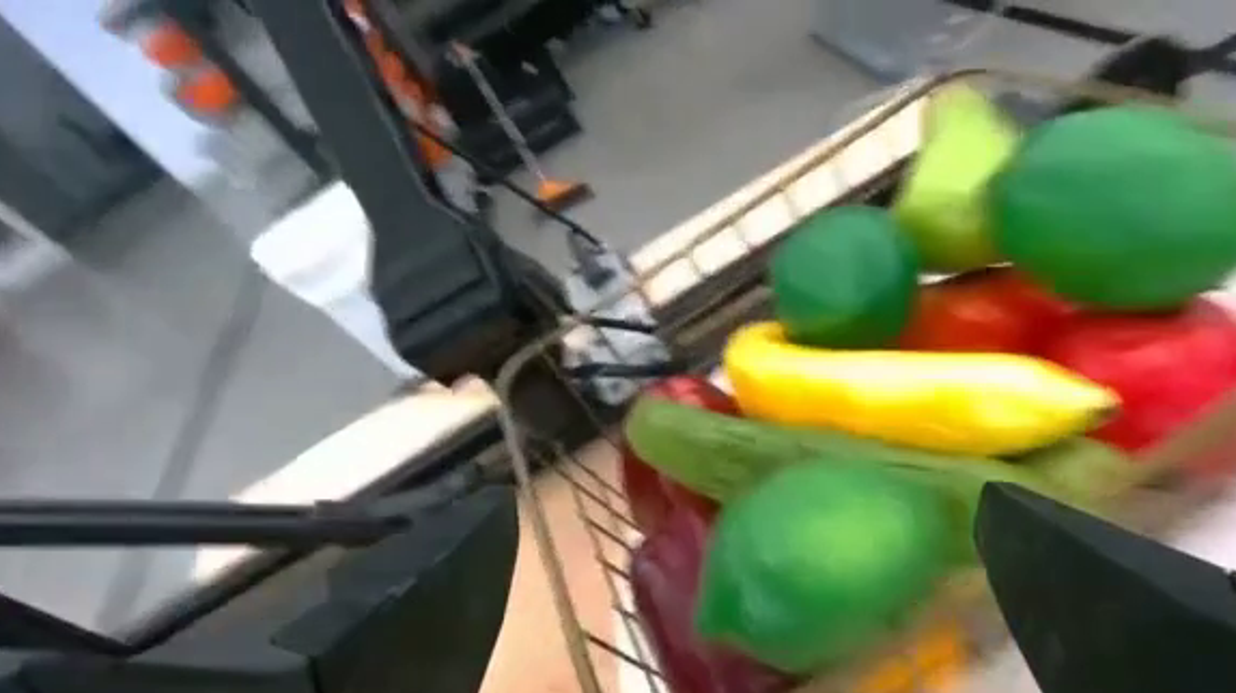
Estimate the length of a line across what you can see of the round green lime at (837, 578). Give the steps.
Real span ≈ 4.9 cm
Opposite edges: (769, 476), (879, 641)
Span in pixels = √((879 − 769)² + (641 − 476)²) = 198 px
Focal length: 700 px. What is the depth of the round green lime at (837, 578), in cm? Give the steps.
Depth = focal length × real span ÷ span in pixels = 700 × 4.9 ÷ 198 = 17.3 cm
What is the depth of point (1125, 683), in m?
0.076
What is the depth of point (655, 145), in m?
2.756
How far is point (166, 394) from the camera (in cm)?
310.1
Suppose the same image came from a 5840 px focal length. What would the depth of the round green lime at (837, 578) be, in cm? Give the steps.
Depth = focal length × real span ÷ span in pixels = 5840 × 4.9 ÷ 198 = 144.5 cm
